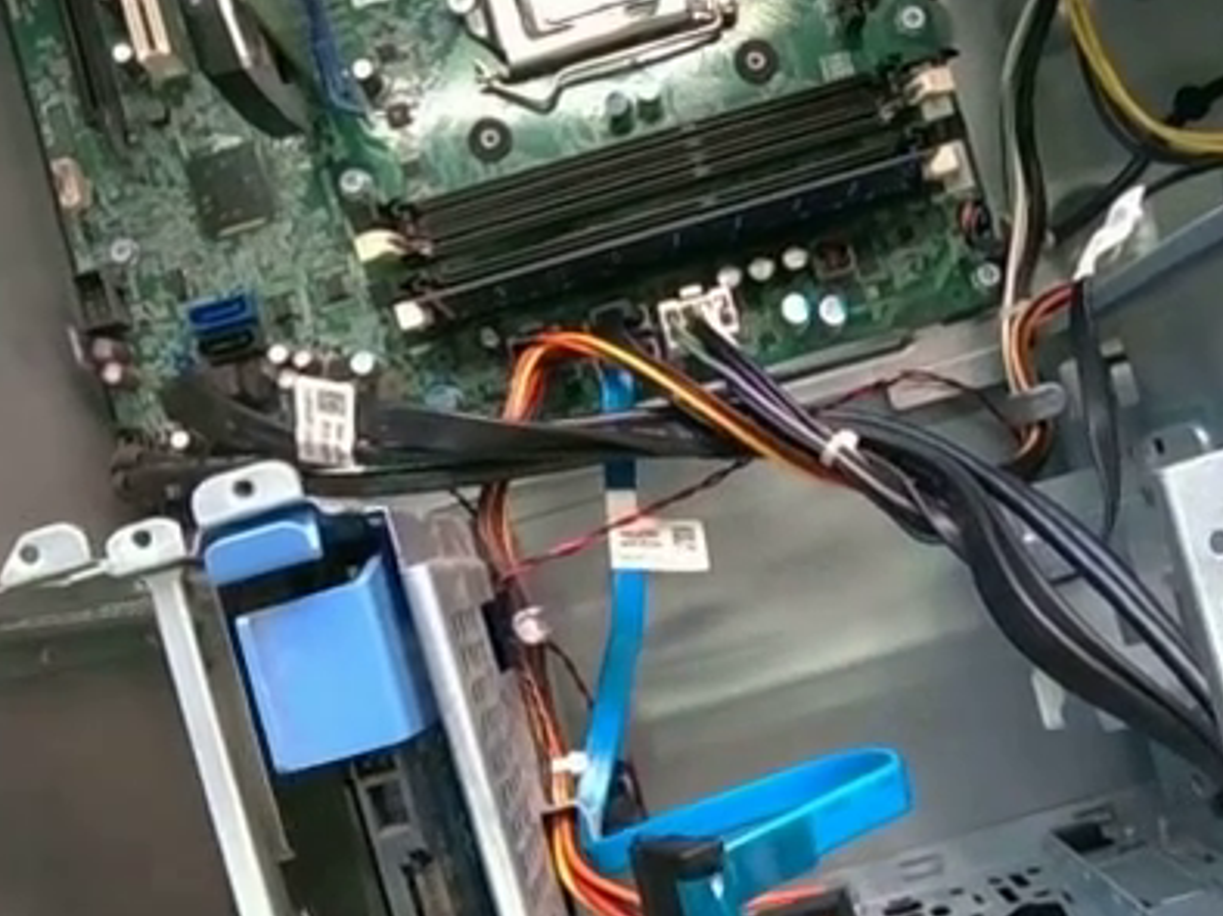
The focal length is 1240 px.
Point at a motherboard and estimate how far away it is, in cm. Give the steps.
Pixel: (417, 79)
Edge pixels: (37, 115), (943, 30)
Size in pixels = sqrt((943 - 37)^2 + (115 - 30)^2) = 910 px
Physical size: about 24.9 cm
Distance = focal length * physical size / size in pixels = 1240 * 24.9 / 910 = 33.9 cm
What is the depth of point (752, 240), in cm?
32.7
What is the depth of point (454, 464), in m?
0.27
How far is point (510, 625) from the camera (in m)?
0.27
